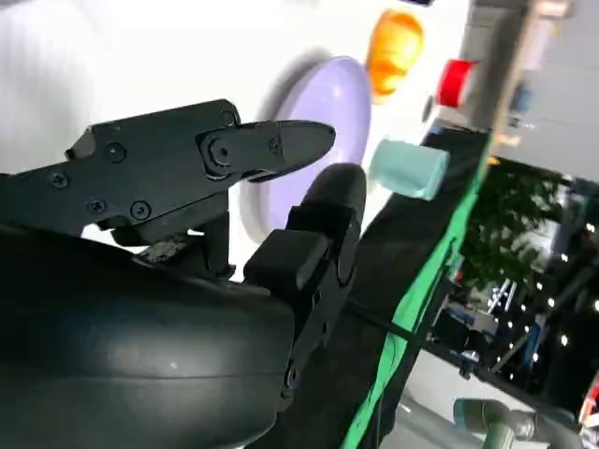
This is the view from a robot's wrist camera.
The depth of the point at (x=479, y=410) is 124.6 cm.
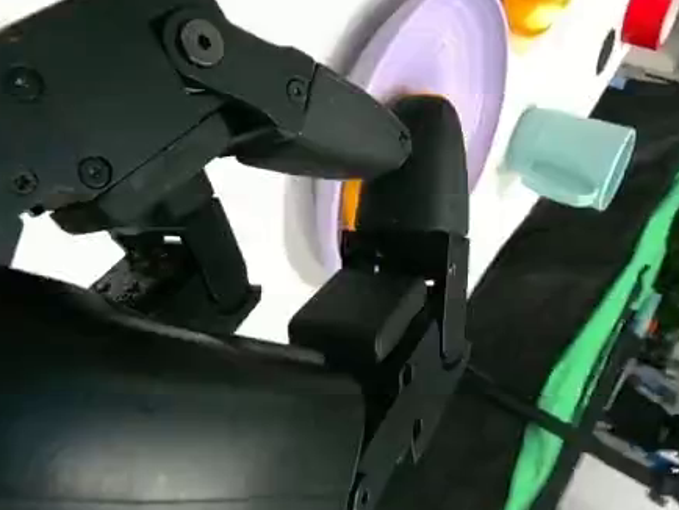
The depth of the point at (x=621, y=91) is 106.6 cm.
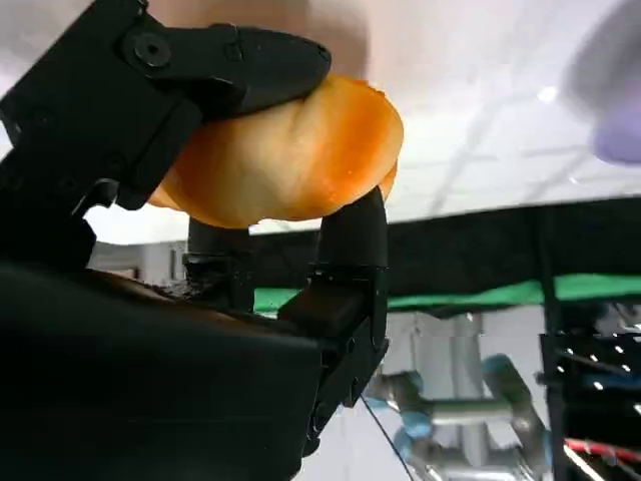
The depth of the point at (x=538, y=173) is 30.3 cm.
